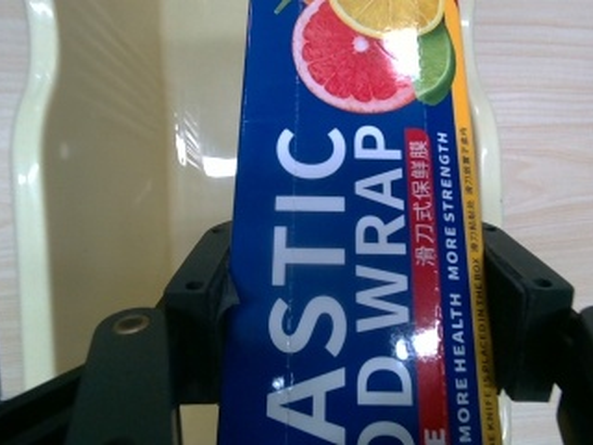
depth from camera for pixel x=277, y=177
0.091 meters
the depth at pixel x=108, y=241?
0.187 meters
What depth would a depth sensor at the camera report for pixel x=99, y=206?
0.179 meters
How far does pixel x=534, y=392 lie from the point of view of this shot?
0.078 meters
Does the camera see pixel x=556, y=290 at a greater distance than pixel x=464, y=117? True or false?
false
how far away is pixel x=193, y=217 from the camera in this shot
0.287 meters
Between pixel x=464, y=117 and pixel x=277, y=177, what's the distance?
0.046 meters
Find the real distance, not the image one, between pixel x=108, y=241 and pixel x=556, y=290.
0.176 meters
